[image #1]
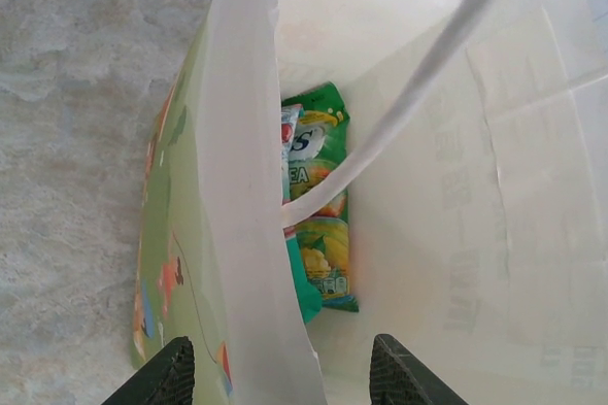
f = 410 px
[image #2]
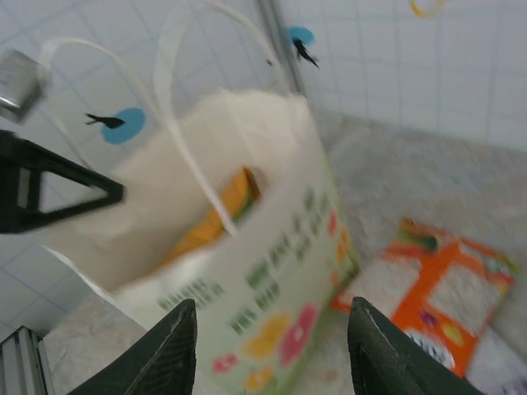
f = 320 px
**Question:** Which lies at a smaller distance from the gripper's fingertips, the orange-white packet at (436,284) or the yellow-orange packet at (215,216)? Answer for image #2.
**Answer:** the yellow-orange packet

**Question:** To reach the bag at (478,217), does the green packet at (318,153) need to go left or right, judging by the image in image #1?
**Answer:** right

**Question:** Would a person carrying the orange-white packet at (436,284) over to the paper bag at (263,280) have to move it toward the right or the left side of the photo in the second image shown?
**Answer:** left

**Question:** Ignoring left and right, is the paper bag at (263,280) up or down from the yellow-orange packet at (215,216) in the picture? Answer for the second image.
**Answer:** down

